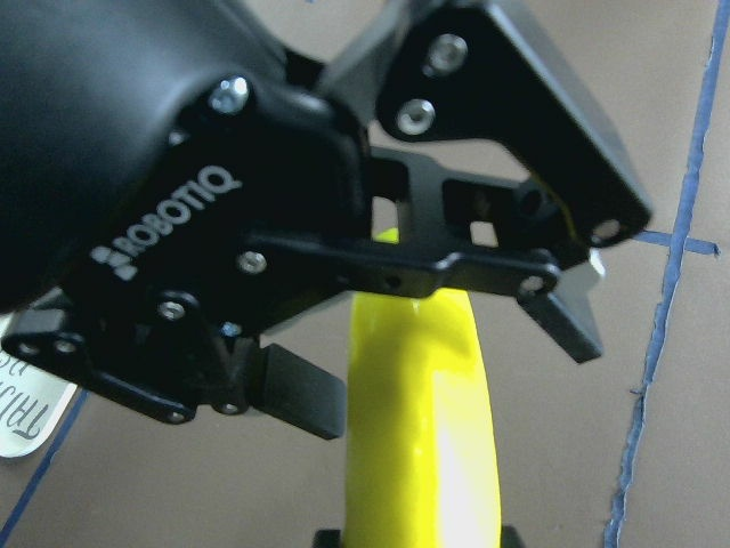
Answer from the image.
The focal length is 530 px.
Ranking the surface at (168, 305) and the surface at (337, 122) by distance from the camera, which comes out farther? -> the surface at (168, 305)
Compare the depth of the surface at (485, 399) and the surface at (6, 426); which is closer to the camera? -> the surface at (485, 399)
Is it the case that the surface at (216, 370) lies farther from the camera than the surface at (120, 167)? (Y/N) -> Y
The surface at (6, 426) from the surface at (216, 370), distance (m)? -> about 0.423 m
